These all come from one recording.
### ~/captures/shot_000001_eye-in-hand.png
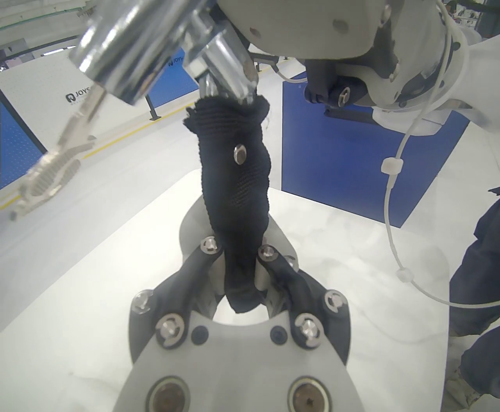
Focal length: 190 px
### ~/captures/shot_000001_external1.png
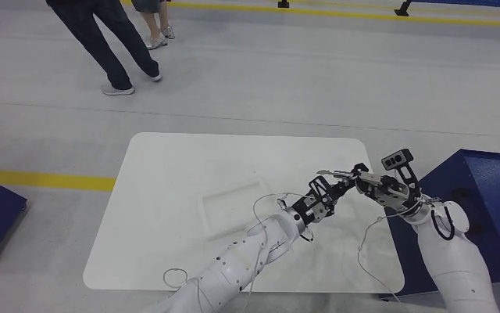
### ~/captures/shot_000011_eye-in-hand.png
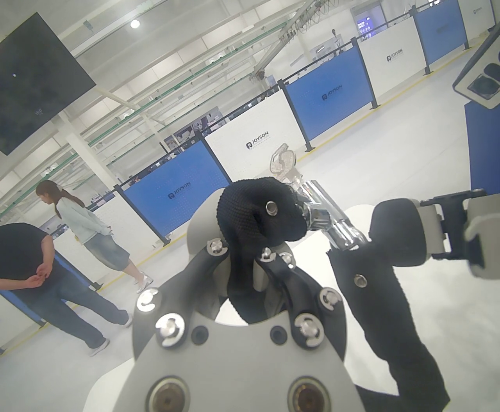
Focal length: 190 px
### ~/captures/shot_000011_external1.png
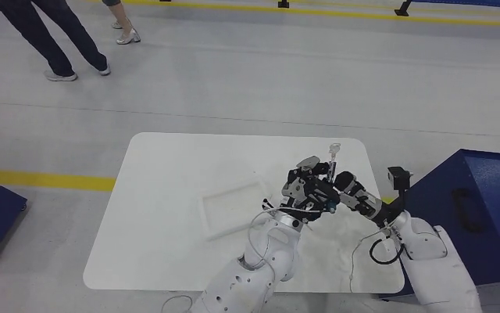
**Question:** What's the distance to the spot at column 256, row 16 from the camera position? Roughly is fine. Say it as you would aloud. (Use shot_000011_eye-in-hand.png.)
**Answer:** four hundred sixty-five centimetres

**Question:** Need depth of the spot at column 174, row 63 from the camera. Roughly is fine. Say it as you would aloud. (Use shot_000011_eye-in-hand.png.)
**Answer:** four hundred fifty-five centimetres

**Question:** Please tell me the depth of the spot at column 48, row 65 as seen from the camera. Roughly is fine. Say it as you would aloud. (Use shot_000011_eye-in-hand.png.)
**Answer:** two hundred twelve centimetres

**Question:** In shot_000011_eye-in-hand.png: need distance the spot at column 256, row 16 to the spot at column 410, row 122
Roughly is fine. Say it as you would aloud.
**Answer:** five hundred five centimetres

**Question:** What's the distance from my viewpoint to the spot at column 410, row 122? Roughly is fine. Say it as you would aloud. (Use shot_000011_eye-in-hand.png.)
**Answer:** two hundred eight centimetres

